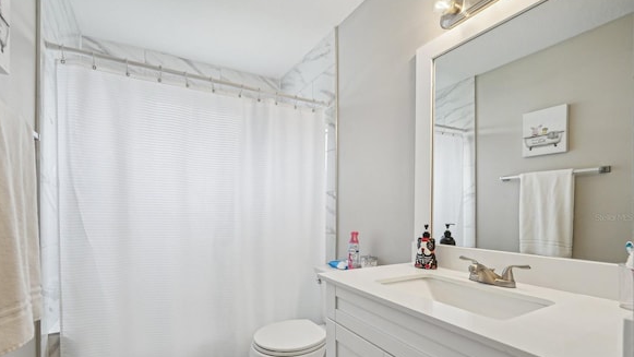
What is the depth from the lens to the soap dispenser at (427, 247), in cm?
123.1
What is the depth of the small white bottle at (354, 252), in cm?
168.4
